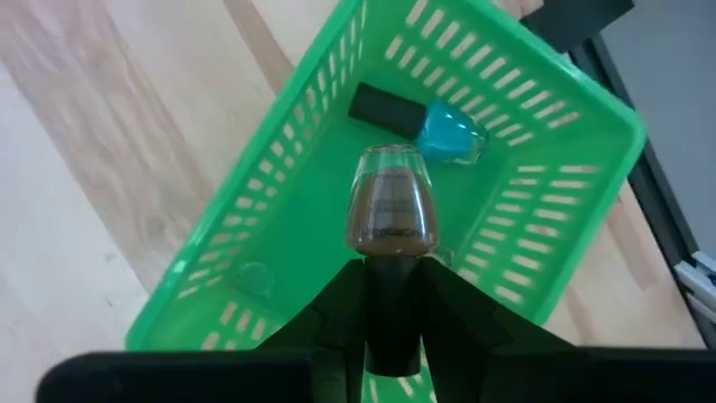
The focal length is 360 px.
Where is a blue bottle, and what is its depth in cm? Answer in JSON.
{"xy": [436, 127], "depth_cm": 15.7}
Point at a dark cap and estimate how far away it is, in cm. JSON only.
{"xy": [384, 110], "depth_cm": 15.7}
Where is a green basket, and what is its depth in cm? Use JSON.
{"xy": [523, 203], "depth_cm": 16.0}
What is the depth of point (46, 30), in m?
0.15
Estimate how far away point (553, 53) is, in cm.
12.0
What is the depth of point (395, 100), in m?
0.16
